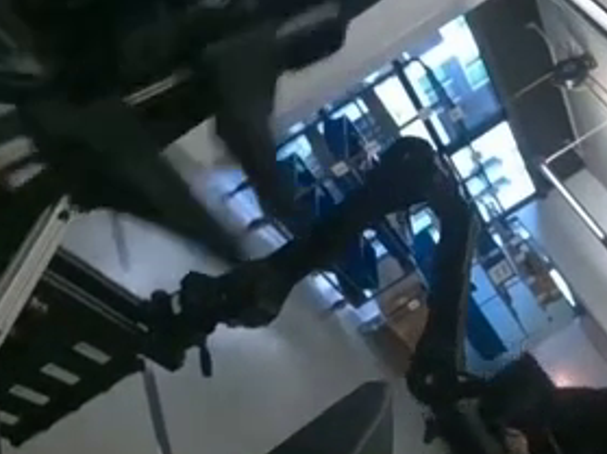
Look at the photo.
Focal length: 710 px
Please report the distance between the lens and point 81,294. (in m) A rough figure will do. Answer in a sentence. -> Measured from the camera, point 81,294 is 0.8 meters away.
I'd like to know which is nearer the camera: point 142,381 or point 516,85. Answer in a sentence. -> Looking at point 142,381 and point 516,85, the camera sits closer to point 142,381.
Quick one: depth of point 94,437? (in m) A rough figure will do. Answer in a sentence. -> Point 94,437 lies at roughly 2.3 meters from the camera.
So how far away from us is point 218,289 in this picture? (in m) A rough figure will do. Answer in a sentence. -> By my estimate, point 218,289 is 0.9 meters from the camera.
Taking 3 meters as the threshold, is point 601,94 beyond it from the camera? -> yes
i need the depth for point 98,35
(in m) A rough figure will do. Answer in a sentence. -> In camera coordinates, point 98,35 has a depth of 0.3 meters.
